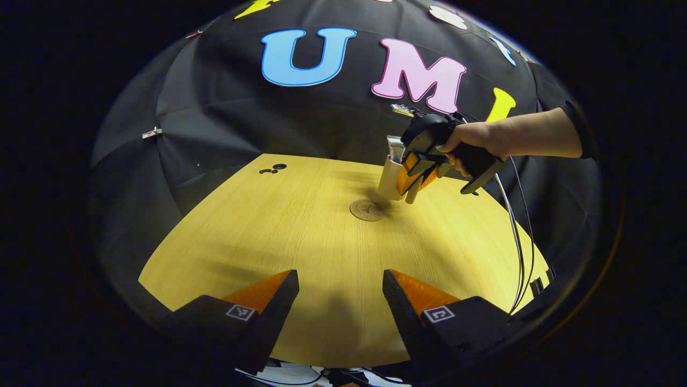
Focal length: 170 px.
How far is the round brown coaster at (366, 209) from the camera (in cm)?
43.9
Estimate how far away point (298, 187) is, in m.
0.48
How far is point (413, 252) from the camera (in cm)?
31.3
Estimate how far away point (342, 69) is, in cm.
42.0
